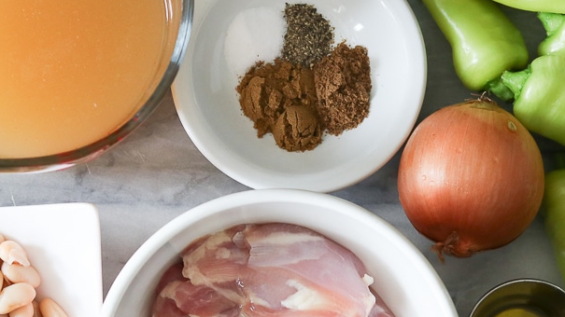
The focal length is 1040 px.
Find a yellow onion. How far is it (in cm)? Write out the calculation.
Location: (471, 179)
Opposite edges: (459, 255), (484, 99)
Apparent size = sqrt((484 - 459)**2 + (255 - 99)**2) = 158 px
True size ~ 7.9 cm
Depth = focal length * true size / apparent size = 1040 * 7.9 / 158 = 52.0 cm
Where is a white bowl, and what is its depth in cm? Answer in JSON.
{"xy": [350, 22], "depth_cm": 57.2}
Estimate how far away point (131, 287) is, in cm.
48.4
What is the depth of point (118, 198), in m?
0.572
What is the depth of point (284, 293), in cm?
50.0
